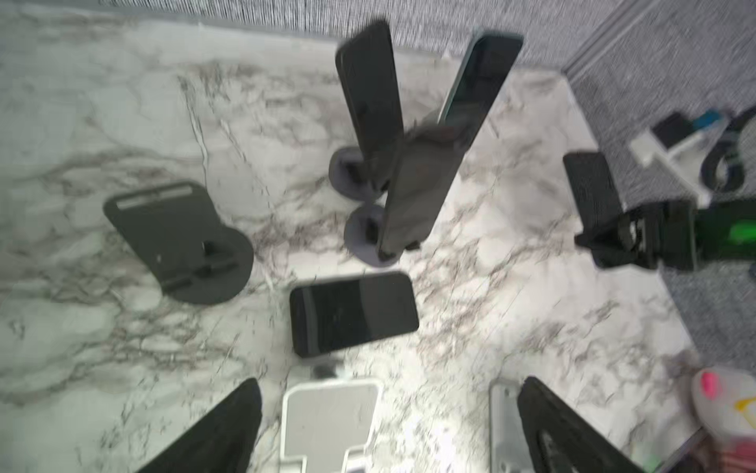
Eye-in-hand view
As the camera sees it, getting the flat phone at (352, 313) to the white stand at (327, 417) takes a move of 0.001 m left, 0.036 m down and 0.121 m back.
In this shot, the vertical image direction of the empty black stand at (175, 242) with respect to the white stand at (327, 417) is up.
The gripper backs away from the empty black stand at (175, 242) by moving to the right.
The depth of the empty black stand at (175, 242) relative to the flat phone, from the camera's perspective: closer.
